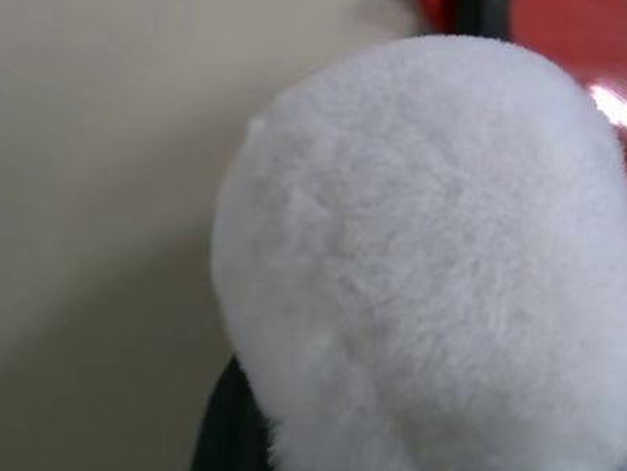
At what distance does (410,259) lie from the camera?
60mm

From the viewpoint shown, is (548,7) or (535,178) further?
(548,7)

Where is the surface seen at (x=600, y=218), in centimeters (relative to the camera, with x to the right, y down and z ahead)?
(3.3, -0.2, 6.3)

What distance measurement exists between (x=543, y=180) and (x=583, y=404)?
2.5 cm

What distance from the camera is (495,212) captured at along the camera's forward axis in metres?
0.061

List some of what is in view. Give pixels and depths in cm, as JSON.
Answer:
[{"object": "white fluffy ball", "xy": [448, 299], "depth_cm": 5.9}]

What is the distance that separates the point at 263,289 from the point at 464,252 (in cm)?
2.3

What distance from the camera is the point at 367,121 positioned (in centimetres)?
6.5

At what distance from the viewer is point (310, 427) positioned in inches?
2.49

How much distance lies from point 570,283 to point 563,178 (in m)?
0.012

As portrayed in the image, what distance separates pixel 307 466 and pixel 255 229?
0.028 m

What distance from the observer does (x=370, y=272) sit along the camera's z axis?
6.0cm

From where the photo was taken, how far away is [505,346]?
57 millimetres

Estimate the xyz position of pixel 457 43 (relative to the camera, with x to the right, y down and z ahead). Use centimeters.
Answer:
(1.9, -2.5, 7.1)

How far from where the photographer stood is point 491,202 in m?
0.061

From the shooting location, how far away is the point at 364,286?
6.0 cm

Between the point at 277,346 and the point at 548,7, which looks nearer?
the point at 277,346
